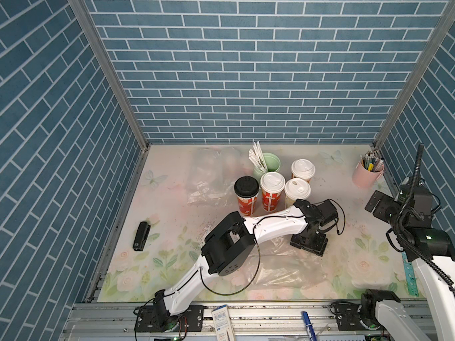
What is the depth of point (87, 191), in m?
0.833
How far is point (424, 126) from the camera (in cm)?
94.2
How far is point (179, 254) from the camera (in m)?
0.879
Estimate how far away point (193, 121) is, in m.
1.161
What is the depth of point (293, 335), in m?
0.727
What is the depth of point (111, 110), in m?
0.994
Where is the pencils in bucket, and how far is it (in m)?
(373, 161), 0.966 m
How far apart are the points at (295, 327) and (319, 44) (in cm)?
94.8
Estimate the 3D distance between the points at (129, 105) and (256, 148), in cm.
60.7
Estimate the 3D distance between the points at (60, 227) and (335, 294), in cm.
87.0
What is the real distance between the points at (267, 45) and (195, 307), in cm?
92.3
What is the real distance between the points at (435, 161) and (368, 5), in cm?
58.8
